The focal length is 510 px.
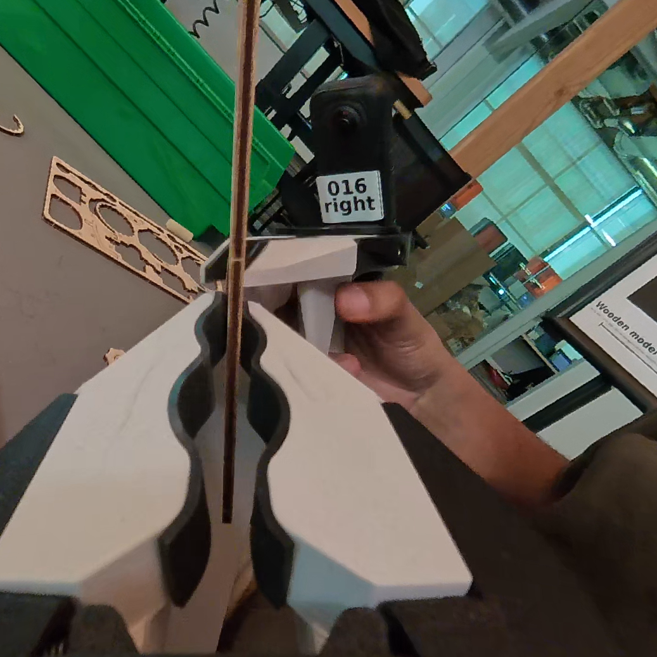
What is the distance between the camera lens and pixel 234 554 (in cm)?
24.7

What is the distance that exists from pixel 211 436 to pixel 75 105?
1.080 ft

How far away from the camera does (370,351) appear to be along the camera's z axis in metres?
0.296

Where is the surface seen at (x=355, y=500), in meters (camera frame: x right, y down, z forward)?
(0.003, 0.026, 0.076)

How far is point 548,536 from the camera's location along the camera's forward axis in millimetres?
288

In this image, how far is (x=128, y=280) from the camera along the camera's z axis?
1.090 feet

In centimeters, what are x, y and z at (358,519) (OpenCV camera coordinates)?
(0.3, 2.7, 7.3)

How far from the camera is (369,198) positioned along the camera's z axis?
319 millimetres

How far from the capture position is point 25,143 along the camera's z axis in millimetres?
337

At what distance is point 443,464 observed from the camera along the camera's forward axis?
86mm

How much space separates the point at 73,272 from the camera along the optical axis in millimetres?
287

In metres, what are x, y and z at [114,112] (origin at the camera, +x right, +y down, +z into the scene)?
(-0.189, -0.188, 0.425)

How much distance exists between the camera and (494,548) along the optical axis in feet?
0.239
